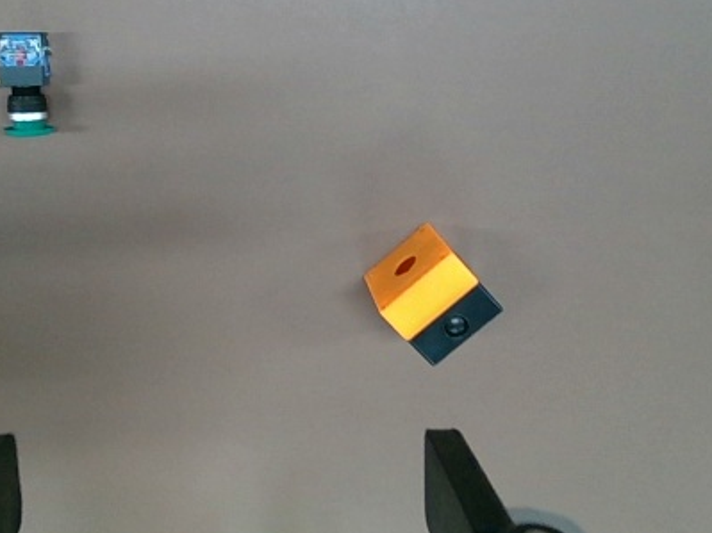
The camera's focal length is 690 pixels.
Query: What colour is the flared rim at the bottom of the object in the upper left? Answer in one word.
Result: Green
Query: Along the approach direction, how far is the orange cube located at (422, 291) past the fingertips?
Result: In the pointing direction, the distance still to close between the jaws and the orange cube located at (422, 291) is 13.8 in.
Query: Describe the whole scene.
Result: A block-shaped object with a hole in one face and a round black detail on its dark end sits on a plain, greyish surface. Another small object is partly cut off at the left edge, near the top. Dark gripper parts poke in along the bottom of the view.
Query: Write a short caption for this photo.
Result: An orange and black block lies on a plain surface in front of a robot gripper.
